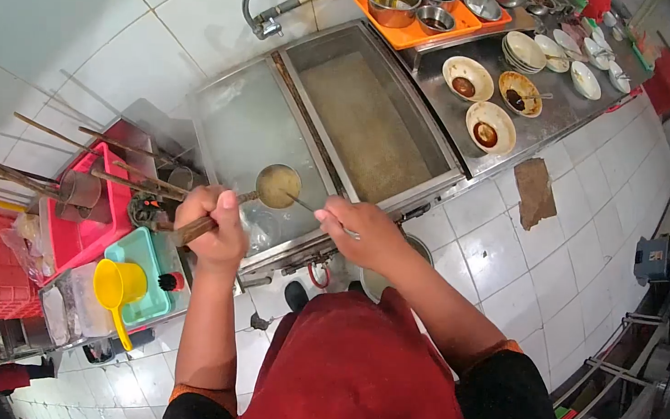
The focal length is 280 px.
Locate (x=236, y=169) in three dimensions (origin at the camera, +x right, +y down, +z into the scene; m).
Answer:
(-0.264, -0.108, 0.719)

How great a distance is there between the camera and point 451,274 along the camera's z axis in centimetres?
153.2

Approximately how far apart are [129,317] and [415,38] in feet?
3.920

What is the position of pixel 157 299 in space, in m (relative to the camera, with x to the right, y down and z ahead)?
(-0.505, 0.258, 0.660)

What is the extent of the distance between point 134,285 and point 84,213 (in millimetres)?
358

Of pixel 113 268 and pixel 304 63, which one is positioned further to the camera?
pixel 304 63

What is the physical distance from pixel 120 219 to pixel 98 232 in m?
0.155

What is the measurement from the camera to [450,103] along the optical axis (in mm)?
727

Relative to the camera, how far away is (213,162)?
72.6 cm

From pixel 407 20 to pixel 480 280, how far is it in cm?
140.1

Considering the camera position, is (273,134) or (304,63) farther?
(304,63)

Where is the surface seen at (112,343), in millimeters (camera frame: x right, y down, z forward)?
(-1228, 755, 1069)

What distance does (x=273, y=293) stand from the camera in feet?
4.889

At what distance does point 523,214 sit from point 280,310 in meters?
1.600

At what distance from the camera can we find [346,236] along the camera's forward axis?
1.221ft

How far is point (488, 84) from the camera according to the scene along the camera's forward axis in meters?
0.672

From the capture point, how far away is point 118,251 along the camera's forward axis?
692mm

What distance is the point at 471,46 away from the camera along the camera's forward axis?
77.0cm

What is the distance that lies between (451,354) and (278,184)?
515mm

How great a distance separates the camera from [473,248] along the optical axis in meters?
1.500
